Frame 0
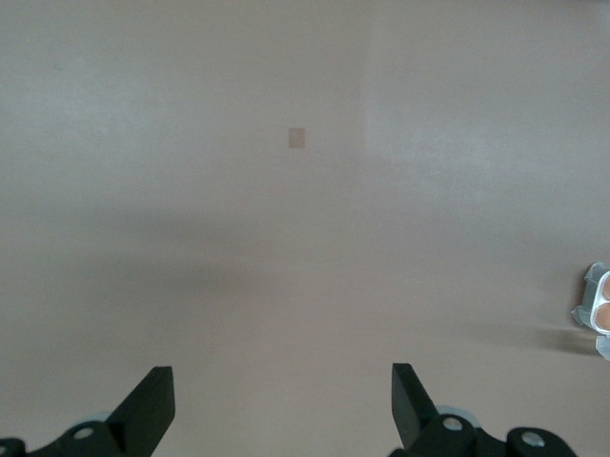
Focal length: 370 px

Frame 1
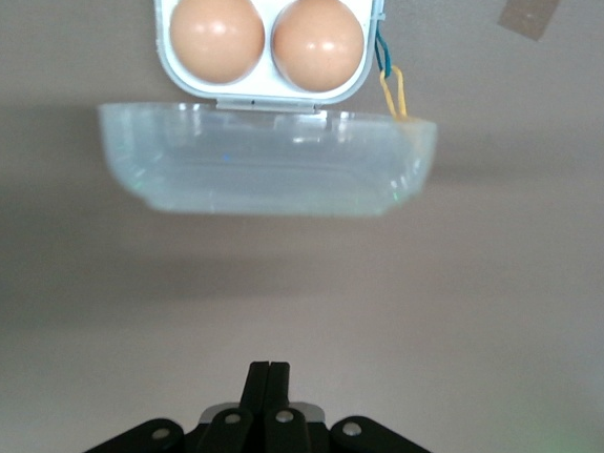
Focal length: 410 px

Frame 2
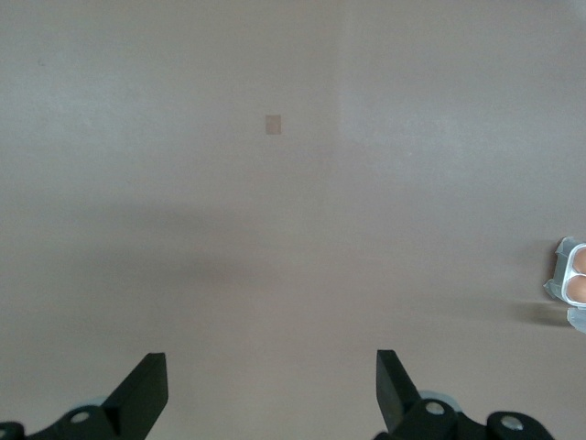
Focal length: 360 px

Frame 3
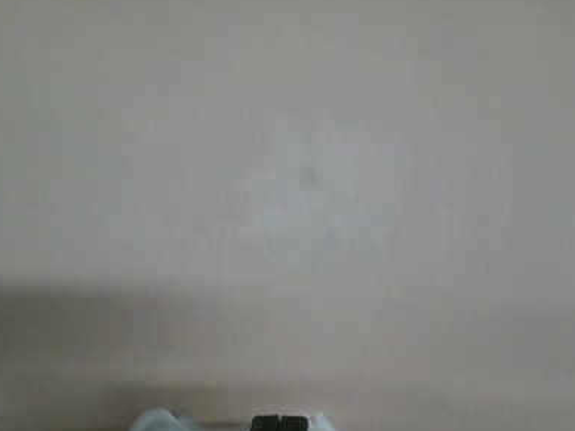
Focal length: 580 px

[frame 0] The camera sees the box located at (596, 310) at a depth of 22 in.
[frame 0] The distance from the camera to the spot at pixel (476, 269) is 23 in.
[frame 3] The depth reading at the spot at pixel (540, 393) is 11 in.
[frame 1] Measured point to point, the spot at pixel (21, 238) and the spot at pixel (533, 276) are 14 in apart.
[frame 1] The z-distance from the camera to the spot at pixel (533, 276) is 12 in.
